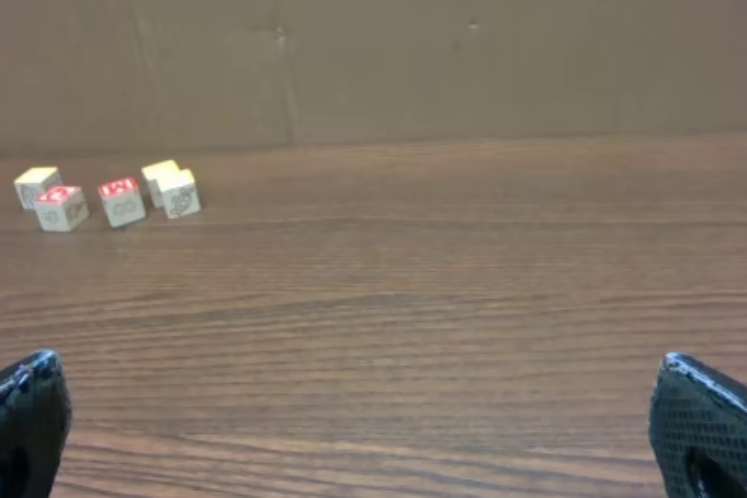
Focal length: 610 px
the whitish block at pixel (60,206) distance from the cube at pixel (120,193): 5.5 cm
